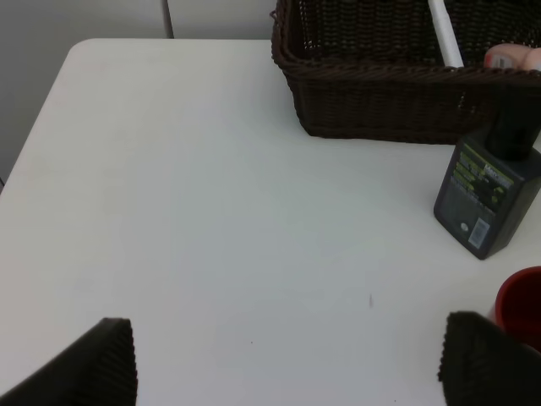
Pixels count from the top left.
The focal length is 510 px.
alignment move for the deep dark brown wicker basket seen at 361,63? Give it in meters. Right 0.077 meters / up 0.011 meters.
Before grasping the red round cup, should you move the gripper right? Yes.
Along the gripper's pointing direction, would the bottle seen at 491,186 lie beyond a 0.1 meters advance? Yes.
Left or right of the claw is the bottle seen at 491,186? Right.
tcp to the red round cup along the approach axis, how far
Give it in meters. 0.213 meters.
